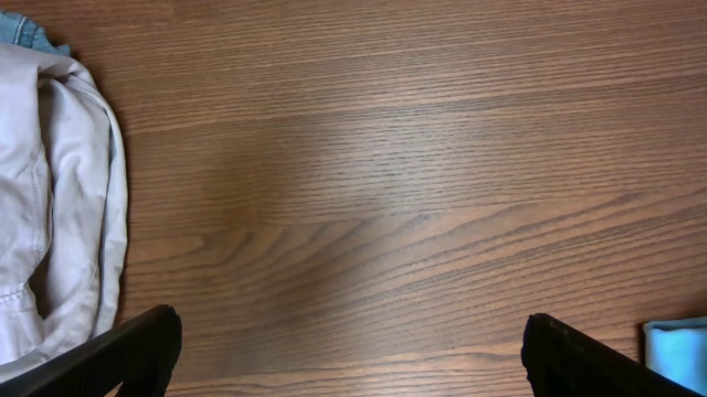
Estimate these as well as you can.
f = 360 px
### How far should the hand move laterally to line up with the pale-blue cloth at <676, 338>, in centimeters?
right 27.8

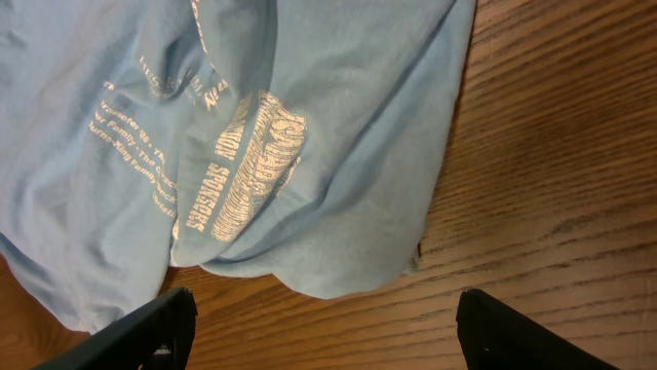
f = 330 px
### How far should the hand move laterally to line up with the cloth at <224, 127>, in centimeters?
left 5.6

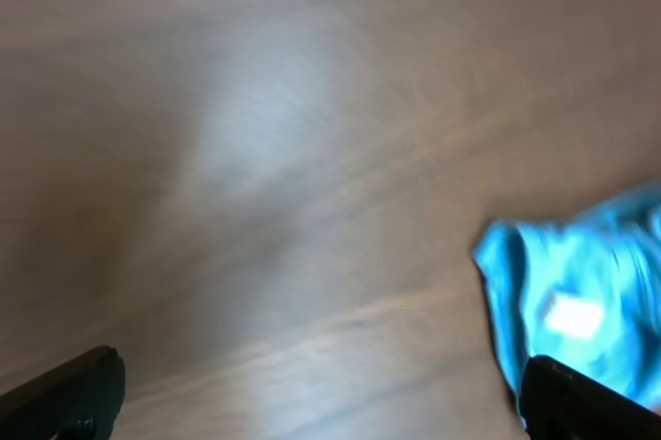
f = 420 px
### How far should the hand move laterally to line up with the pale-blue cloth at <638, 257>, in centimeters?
right 25.2

